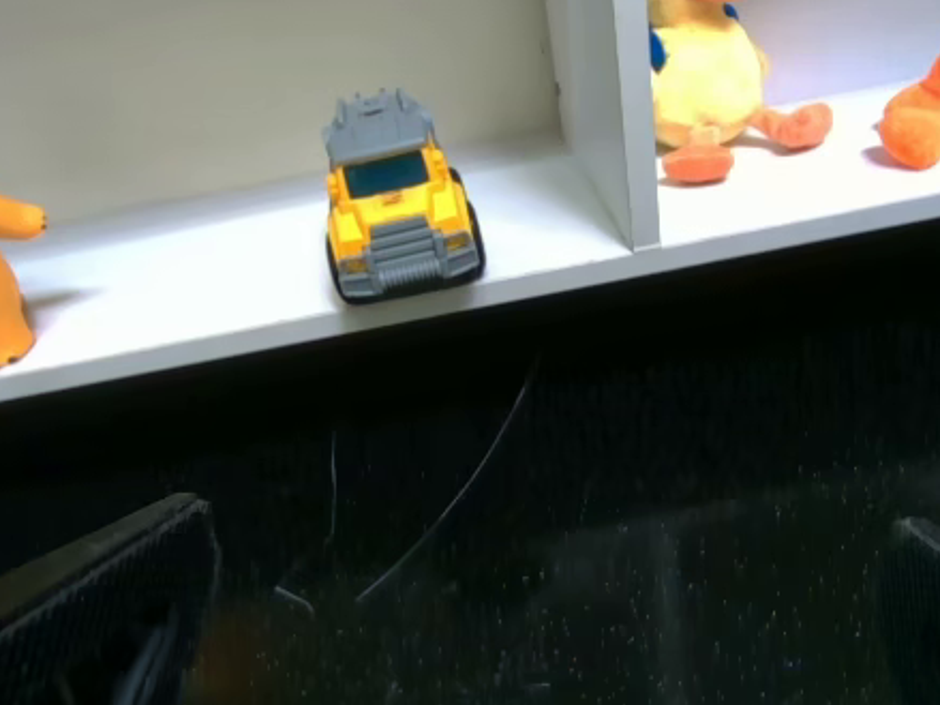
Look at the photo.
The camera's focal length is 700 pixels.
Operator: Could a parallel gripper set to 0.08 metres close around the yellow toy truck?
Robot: yes
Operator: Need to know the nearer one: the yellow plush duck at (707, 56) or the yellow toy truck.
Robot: the yellow toy truck
